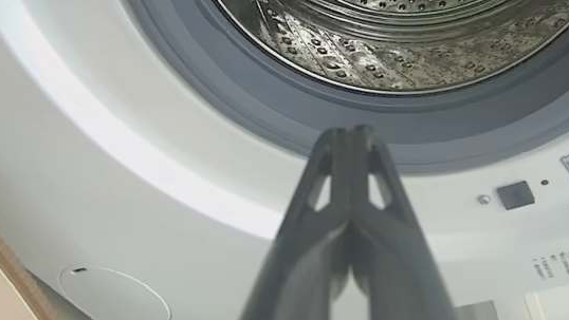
I want to know how far the point at (448, 214) is from the camera. Measure in mm. Number only.

384

Which is more close to camera, the point at (104, 226) or the point at (469, 138)?

point at (469, 138)

Measure the straight-line distance from the point at (103, 36) to the point at (104, 226). Measure in mm. Number only.

174

Depth of the point at (227, 113) from the viewer in mm? Number only.

370

need distance the point at (227, 113) to the point at (448, 214)
Measure in mm. Number only.

180

What's the depth to the point at (437, 143) in mm? Number only.

354

